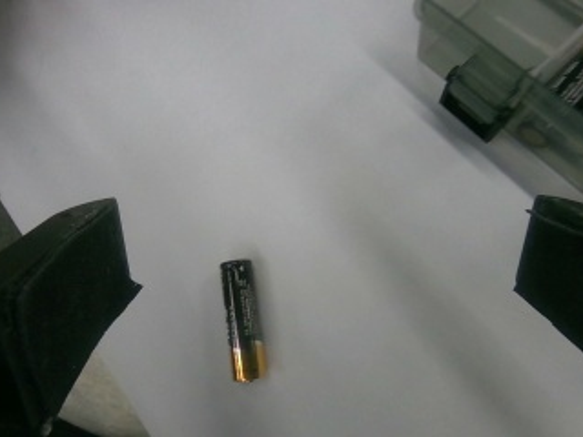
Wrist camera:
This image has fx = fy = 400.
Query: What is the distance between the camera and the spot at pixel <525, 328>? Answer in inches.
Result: 5.9 inches.
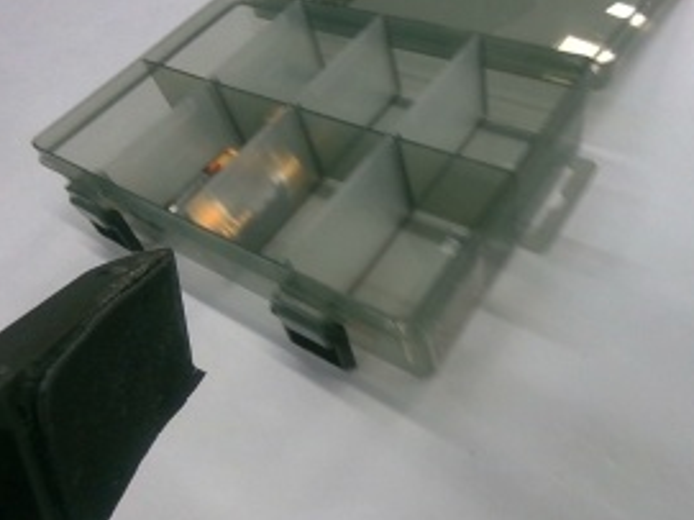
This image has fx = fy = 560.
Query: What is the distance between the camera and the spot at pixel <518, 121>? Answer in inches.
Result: 9.6 inches.
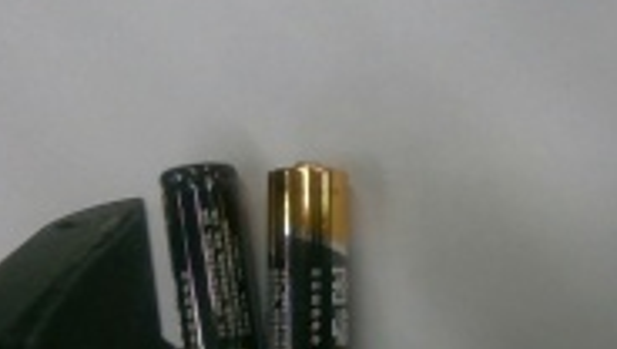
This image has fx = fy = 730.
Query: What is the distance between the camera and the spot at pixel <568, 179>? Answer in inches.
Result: 4.8 inches.
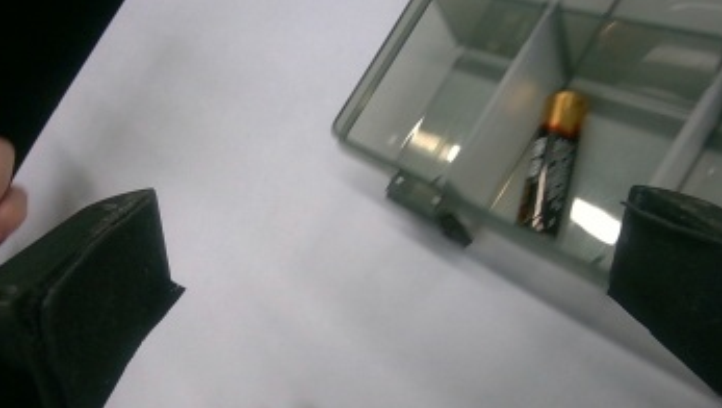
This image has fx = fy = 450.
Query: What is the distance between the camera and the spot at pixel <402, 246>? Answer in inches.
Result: 7.1 inches.
